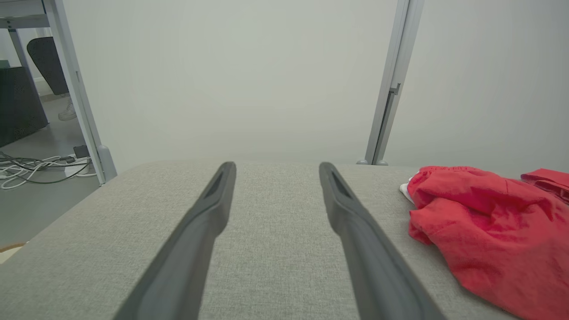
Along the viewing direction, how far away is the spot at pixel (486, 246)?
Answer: Estimated at 19cm.
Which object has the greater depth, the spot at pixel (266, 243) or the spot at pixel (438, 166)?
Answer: It would be the spot at pixel (438, 166).
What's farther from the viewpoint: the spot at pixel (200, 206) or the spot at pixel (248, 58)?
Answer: I think the spot at pixel (248, 58).
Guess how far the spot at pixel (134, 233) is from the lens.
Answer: The camera is 27cm from the spot at pixel (134, 233).
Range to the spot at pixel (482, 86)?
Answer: It's 64cm away.
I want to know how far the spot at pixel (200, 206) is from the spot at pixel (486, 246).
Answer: I'd say 26cm.
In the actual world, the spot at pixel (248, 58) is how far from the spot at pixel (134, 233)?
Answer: The distance is about 55cm.
